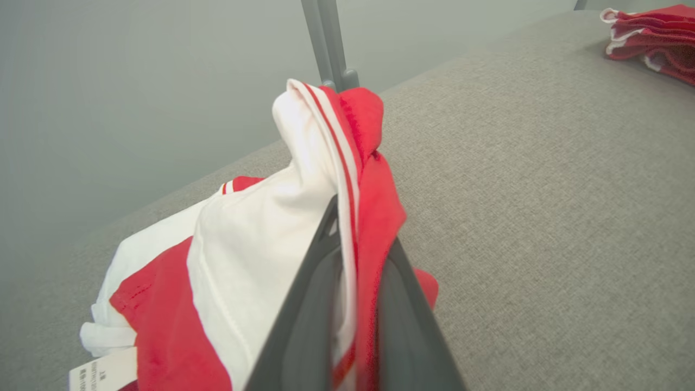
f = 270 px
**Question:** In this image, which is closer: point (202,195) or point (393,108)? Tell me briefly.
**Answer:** Closer: point (202,195)

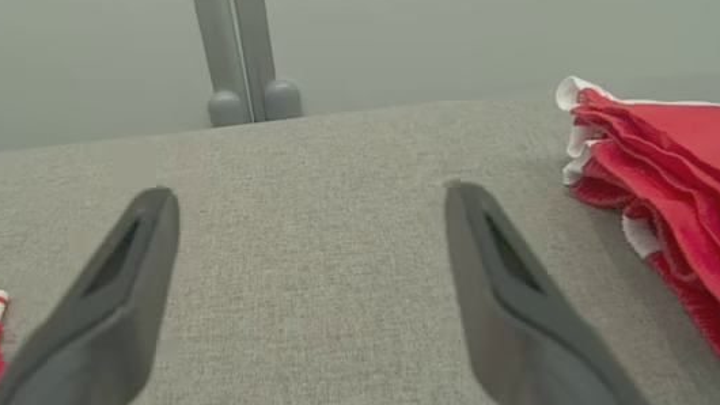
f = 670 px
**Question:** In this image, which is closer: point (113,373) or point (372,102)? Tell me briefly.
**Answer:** Closer: point (113,373)

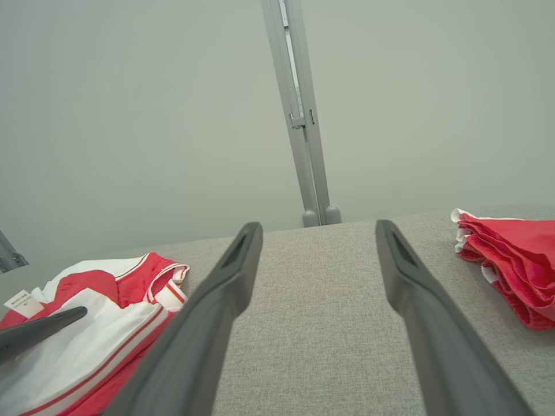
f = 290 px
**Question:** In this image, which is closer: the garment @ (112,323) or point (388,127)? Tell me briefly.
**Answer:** Closer: the garment @ (112,323)

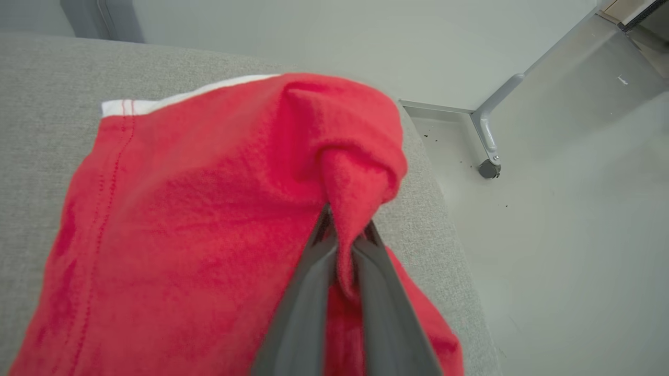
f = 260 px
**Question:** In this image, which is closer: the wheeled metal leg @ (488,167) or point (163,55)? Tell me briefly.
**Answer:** Closer: point (163,55)

